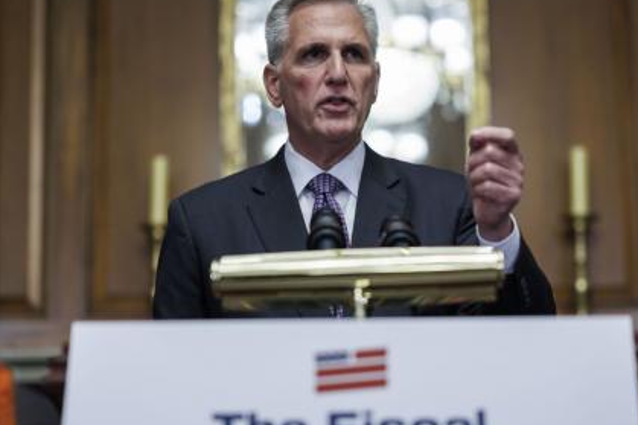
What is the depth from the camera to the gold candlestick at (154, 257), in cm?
450.6
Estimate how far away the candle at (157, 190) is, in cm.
452.0
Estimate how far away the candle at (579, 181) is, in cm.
452.0
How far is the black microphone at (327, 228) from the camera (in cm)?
150.0
